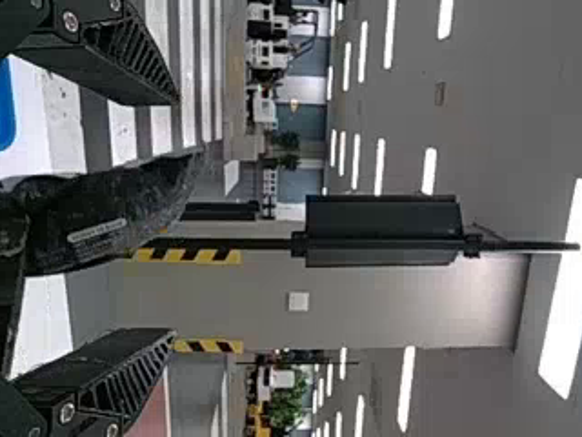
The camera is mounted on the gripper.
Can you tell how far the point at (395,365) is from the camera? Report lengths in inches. 204.2 in
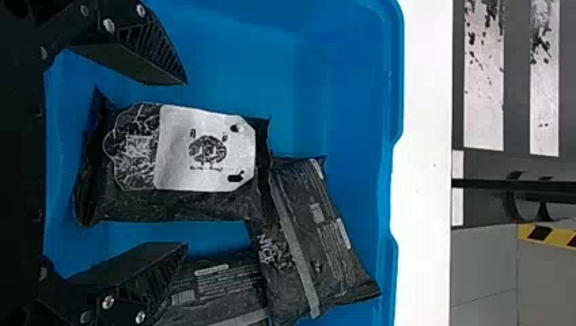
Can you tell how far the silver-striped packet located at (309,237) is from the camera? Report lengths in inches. 8.5 in
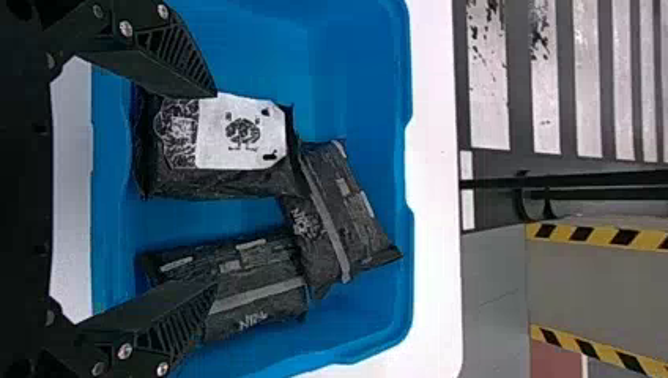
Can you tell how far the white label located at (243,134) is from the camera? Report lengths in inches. 10.0 in
